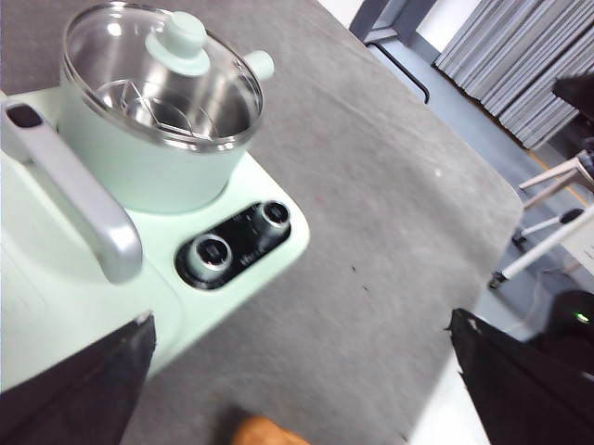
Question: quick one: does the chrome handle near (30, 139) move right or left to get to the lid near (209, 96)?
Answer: right

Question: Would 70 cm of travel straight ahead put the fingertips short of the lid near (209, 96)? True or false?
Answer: false

